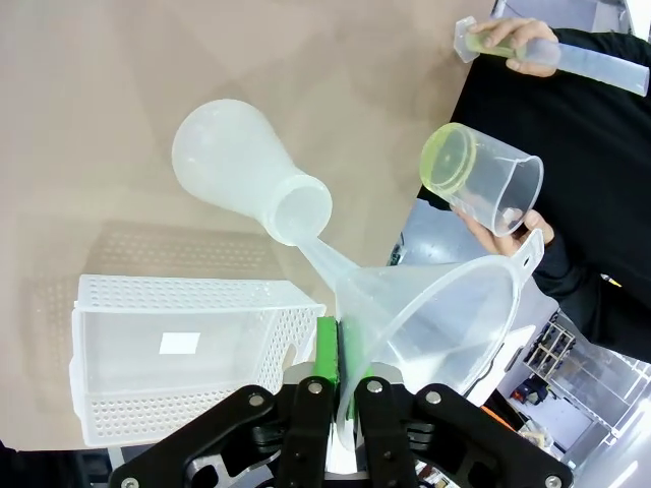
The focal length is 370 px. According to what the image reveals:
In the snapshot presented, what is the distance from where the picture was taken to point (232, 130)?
0.29 metres

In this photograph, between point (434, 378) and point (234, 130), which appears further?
point (234, 130)

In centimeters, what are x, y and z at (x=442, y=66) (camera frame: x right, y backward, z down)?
(16.3, -45.7, -25.9)

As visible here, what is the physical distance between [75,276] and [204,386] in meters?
0.26

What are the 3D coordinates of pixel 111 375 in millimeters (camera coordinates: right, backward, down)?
(-272, -390, 157)

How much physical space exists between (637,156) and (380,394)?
0.52 meters

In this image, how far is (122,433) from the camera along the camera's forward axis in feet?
1.21

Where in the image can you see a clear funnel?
[438, 325]

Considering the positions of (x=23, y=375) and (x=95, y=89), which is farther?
(x=23, y=375)

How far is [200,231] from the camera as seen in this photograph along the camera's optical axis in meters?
0.38

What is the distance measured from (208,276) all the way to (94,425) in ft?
0.81

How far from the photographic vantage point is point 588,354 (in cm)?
497.7

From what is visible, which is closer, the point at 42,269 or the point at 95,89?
the point at 95,89

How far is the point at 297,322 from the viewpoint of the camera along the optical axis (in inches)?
18.94

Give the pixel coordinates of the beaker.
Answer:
(488, 184)

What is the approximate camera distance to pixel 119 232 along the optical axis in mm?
329

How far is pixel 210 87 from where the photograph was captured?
31.4 centimetres

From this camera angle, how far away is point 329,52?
1.187 ft

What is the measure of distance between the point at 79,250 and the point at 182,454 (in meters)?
0.32
